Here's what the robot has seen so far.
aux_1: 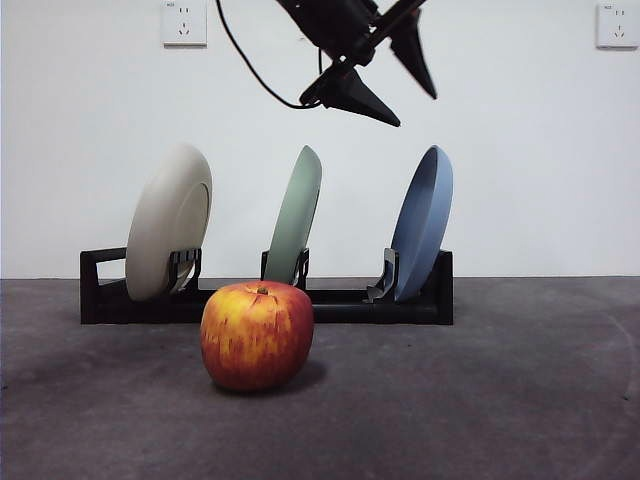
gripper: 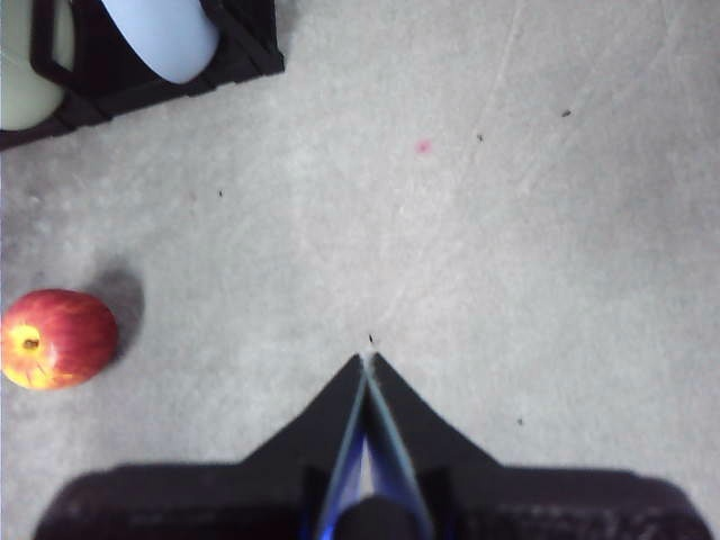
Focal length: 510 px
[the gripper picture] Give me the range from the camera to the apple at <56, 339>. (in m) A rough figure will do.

~0.35 m

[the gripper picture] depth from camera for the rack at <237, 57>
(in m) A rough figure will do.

~0.37 m

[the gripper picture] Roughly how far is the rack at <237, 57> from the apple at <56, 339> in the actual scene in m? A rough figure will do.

~0.23 m

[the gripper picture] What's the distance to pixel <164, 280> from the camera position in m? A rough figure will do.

~0.39 m

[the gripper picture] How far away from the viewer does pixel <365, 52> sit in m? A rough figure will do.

~0.37 m

